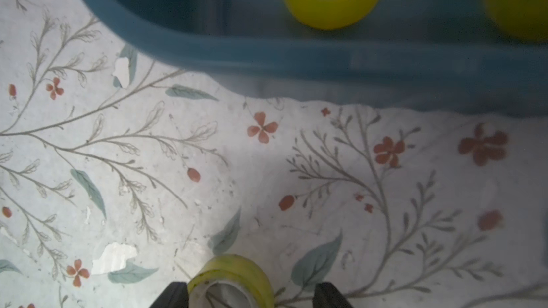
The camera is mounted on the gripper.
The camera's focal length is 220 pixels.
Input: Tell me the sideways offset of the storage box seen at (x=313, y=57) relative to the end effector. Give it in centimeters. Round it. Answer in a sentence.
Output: The left/right gap between the gripper fingers and the storage box seen at (x=313, y=57) measures 1 centimeter to the right.
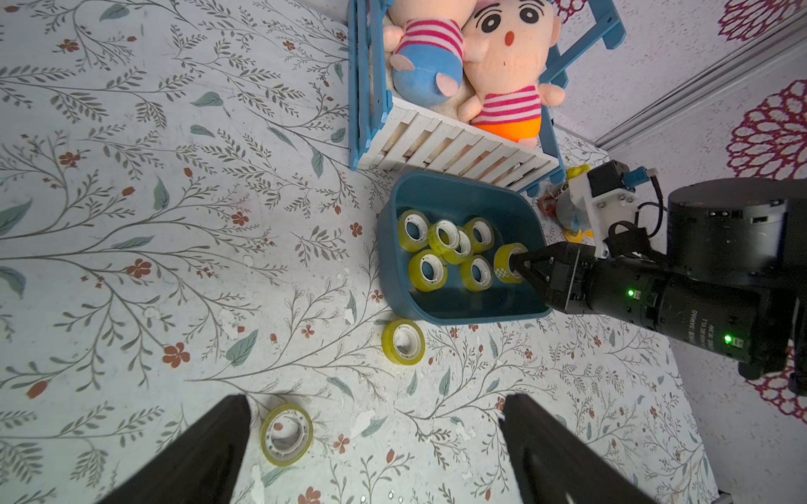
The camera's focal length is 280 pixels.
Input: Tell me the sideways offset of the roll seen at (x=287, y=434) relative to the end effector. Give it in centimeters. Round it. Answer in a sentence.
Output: The left/right gap between the gripper fingers and the roll seen at (x=287, y=434) measures 9 centimeters to the left.
